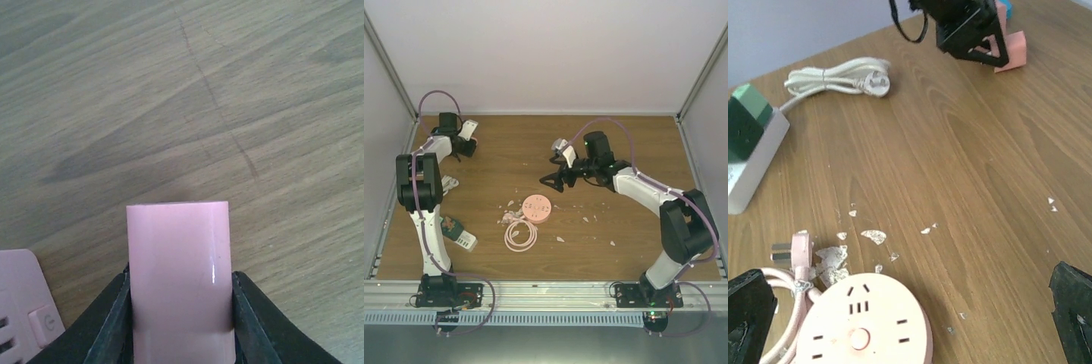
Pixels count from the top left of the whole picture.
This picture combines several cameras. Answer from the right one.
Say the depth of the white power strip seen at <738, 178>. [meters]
The white power strip seen at <738, 178> has a depth from the camera of 0.347 meters.
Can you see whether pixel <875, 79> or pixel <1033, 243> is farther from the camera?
In this photo, of pixel <875, 79> and pixel <1033, 243>, the more distant one is pixel <875, 79>.
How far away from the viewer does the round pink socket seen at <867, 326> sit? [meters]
The scene depth at the round pink socket seen at <867, 326> is 0.222 meters.
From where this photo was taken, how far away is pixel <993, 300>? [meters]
Relative to the camera, pixel <993, 300> sits at a depth of 0.242 meters.
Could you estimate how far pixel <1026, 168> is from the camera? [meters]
Pixel <1026, 168> is at a depth of 0.313 meters.
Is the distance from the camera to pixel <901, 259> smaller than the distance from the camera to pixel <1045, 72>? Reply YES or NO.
YES.
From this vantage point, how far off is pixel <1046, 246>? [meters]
The range from the camera to pixel <1046, 246> is 0.260 meters.
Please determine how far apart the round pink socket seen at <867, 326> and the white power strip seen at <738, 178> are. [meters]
The round pink socket seen at <867, 326> and the white power strip seen at <738, 178> are 0.239 meters apart.
